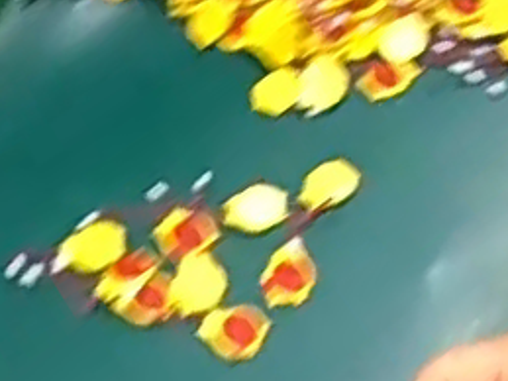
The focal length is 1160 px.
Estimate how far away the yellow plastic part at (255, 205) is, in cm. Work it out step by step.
Opposite edges: (221, 208), (289, 208)
True span ≈ 2.9 cm
Span in the image = 289 - 221 = 68 px
Distance from the camera = focal length · true span / span in the image = 1160 · 2.9 / 68 = 49.5 cm
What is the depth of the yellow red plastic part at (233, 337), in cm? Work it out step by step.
Opposite edges: (196, 332), (269, 332)
True span ≈ 2.9 cm
Span in the image = 269 - 196 = 73 px
Distance from the camera = focal length · true span / span in the image = 1160 · 2.9 / 73 = 46.1 cm
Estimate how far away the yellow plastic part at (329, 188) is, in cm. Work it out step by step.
Opposite edges: (301, 206), (354, 165)
True span ≈ 2.9 cm
Span in the image = √((354 - 301)² + (206 - 165)²) = 67 px
Distance from the camera = focal length · true span / span in the image = 1160 · 2.9 / 67 = 50.2 cm
